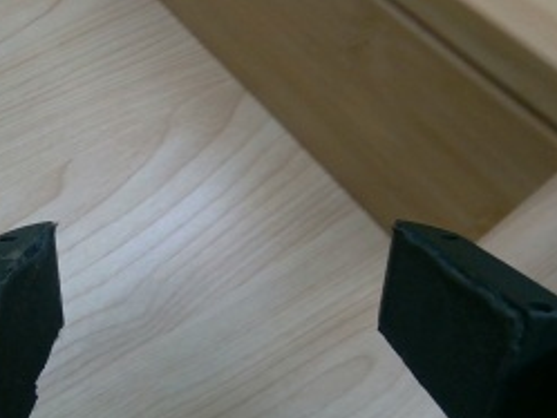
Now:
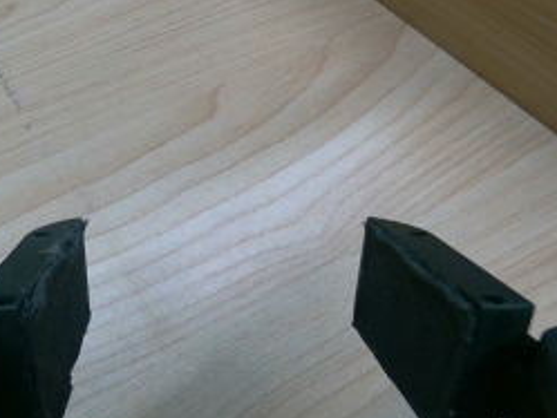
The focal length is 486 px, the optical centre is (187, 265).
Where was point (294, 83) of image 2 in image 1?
[136, 157]
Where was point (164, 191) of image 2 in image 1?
hidden
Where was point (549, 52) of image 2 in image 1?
[343, 140]
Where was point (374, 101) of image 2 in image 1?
[207, 175]
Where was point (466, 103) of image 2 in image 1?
[286, 176]
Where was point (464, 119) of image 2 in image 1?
[283, 191]
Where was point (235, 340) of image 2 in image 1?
[61, 417]
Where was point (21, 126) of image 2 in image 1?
out of view
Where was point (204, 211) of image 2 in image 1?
hidden
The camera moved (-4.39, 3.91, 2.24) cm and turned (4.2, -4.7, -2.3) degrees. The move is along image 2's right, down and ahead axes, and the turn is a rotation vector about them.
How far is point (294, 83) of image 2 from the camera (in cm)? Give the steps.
In image 1: (136, 157)
Lens distortion: small
With the camera's turn undone = (136, 157) rotated by (-4.2, 4.7, 2.3) degrees = (180, 193)
Disparity in x = 180 - 294 = -114 px
Pixels from centre = 180 - 187 = -7 px
Depth = (focal length * move right - pixels from centre * move ahead) / disparity = (486 * (-4.39) - (-7) * 2.24) / (-114) = (-2133.54 - (-15.68)) / (-114) = -2117.86 / (-114) = 18.6 cm
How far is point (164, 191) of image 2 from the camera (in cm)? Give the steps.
In image 1: hidden, so can't triangulate
Depth: about 16.0 cm
